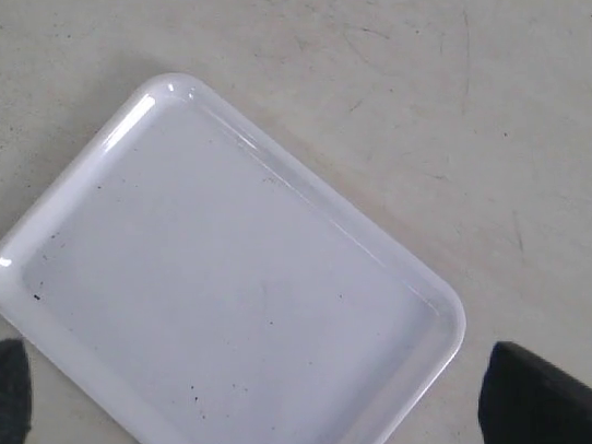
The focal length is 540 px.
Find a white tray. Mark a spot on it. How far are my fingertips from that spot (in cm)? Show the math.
Where the fingertips would meet: at (261, 377), depth: about 12.0 cm
White tray: at (217, 298), depth: about 34.1 cm
Forward = object depth - fingertip depth = 34.1 - 12.0 = 22.1 cm
Right of the fingertips: about -2.9 cm
Down from the fingertips: about 0.8 cm
Total distance = sqrt(forward^2 + right^2 + down^2) = sqrt(22.1^2 + (-2.9)^2 + 0.8^2) = 22.3 cm
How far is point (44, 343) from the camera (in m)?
0.339
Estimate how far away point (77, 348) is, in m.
0.341
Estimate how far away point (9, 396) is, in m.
0.109
